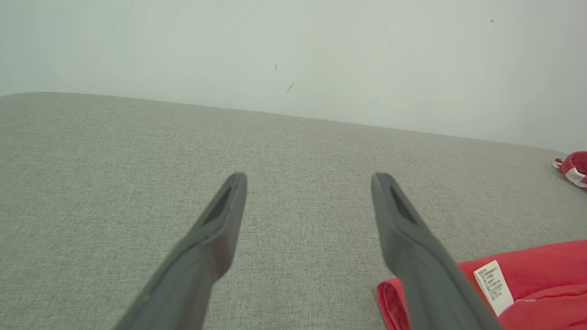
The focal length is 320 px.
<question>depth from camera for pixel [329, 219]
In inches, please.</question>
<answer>10.7</answer>
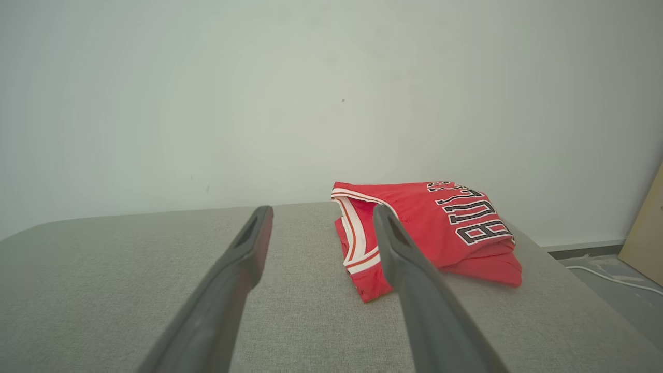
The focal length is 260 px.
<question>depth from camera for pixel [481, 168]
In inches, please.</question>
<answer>25.7</answer>
